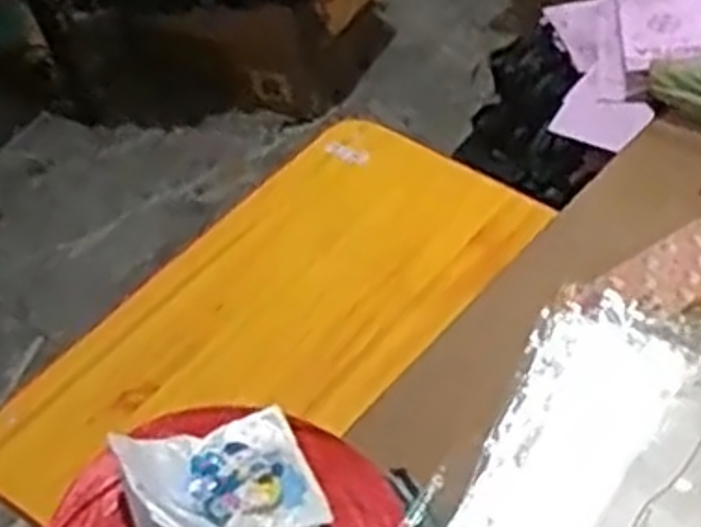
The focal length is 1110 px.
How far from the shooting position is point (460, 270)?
1.197 m

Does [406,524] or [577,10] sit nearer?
[406,524]

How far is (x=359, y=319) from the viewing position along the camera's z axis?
1154 mm

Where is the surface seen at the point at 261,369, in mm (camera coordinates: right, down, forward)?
(-89, 107, 1127)

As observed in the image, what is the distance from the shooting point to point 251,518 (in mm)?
812

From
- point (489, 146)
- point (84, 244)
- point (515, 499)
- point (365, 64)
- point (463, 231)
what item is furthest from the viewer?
point (365, 64)

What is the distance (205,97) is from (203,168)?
0.645 ft

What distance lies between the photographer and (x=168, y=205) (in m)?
2.265

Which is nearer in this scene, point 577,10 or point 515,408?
point 515,408

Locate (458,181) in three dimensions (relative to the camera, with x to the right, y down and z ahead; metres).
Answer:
(0.123, -0.093, 1.266)

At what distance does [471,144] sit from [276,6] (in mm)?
733

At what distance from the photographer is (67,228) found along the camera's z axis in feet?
7.373

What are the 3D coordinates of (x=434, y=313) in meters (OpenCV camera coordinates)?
(0.087, 0.052, 1.151)

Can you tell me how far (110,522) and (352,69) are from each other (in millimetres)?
1787

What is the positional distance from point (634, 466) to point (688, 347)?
9.2cm

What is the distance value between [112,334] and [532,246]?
0.445 metres

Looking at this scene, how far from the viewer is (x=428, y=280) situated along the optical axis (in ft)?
3.901

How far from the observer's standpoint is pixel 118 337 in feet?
3.778

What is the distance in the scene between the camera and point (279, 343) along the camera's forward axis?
3.756 feet

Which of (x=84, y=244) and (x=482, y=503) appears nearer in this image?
(x=482, y=503)

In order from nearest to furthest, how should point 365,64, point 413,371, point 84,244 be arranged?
1. point 413,371
2. point 84,244
3. point 365,64

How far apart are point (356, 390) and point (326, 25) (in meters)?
1.291

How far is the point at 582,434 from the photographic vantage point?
0.660 meters
